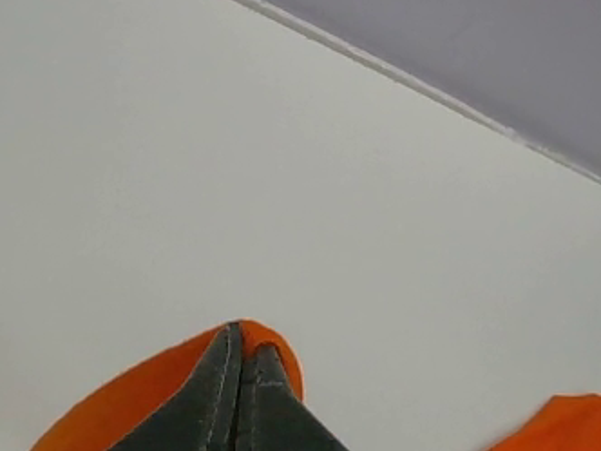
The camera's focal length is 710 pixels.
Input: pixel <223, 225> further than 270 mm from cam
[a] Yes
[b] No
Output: a
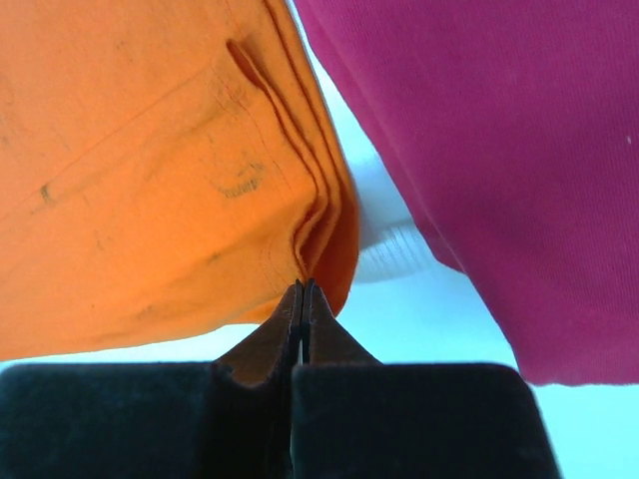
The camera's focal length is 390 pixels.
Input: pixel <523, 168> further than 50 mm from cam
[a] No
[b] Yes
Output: b
